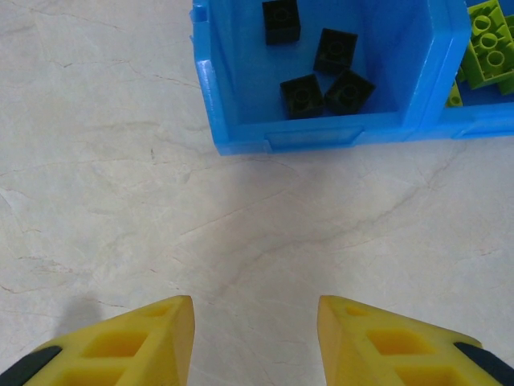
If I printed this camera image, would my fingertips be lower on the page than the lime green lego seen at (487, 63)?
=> yes
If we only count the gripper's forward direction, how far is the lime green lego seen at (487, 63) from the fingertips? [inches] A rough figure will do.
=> around 8 inches
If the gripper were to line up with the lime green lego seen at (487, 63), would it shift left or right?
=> right
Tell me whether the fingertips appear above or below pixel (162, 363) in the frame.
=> above
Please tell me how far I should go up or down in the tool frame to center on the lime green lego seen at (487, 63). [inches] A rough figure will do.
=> up by 2 inches
